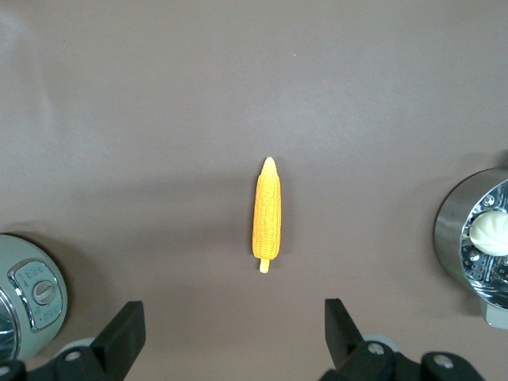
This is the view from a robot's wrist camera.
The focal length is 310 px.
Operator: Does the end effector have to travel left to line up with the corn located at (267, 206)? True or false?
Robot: false
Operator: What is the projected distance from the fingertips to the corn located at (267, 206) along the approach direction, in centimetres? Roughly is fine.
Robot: 37
